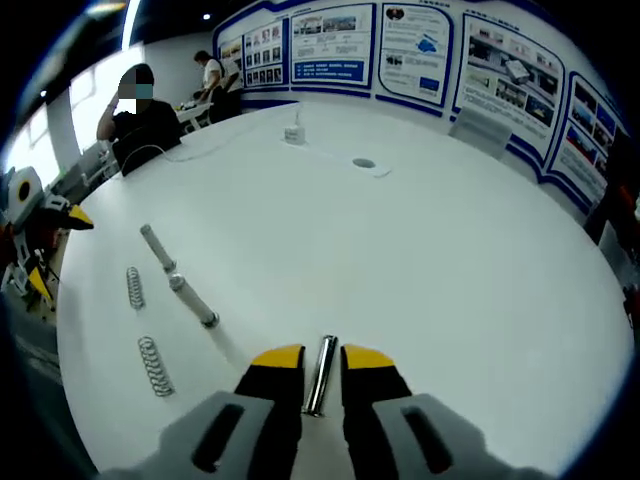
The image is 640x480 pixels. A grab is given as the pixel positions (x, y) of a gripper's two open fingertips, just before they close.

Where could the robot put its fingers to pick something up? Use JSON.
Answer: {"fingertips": [[176, 309], [216, 300]]}

